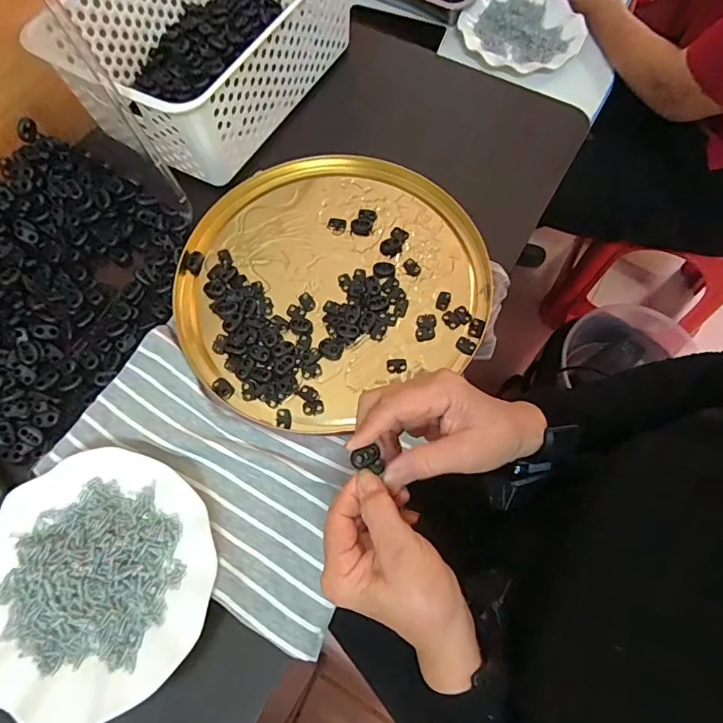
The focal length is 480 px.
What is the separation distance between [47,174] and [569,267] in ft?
3.76

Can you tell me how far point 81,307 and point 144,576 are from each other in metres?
0.25

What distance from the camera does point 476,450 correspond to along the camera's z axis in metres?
0.32

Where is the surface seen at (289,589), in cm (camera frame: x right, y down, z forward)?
(-5.5, 17.8, 37.5)

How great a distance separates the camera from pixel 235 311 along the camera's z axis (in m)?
0.46

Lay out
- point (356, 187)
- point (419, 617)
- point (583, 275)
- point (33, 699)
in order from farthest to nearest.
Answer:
point (583, 275), point (356, 187), point (33, 699), point (419, 617)

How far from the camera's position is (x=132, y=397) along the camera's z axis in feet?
1.45

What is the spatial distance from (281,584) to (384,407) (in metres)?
0.17

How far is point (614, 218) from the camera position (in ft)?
2.83

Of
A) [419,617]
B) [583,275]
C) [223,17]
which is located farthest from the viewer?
[583,275]

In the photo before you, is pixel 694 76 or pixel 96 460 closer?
pixel 96 460

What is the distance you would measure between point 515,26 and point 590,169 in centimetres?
25.4

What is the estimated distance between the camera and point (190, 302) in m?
0.47

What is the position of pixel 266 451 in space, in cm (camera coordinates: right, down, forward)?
(-8.0, 7.7, 41.7)

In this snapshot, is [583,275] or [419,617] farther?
[583,275]

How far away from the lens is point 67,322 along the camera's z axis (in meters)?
0.46

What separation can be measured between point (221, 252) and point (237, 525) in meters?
0.27

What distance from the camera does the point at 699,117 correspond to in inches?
26.21

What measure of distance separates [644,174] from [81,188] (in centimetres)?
80.2

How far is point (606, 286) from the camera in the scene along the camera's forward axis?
4.548 ft

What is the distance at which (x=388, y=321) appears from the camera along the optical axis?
1.507 feet

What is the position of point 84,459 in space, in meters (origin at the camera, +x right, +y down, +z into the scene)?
(-0.225, 0.080, 0.403)

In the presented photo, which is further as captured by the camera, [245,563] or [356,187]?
[356,187]
